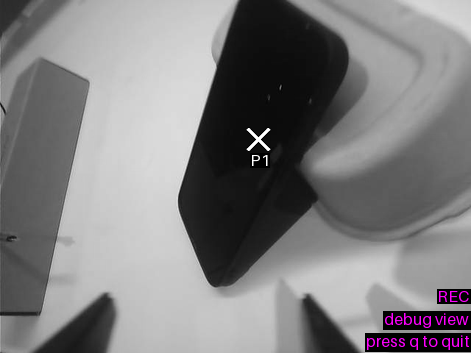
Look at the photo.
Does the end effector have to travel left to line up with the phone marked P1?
no

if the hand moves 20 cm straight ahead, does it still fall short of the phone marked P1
no

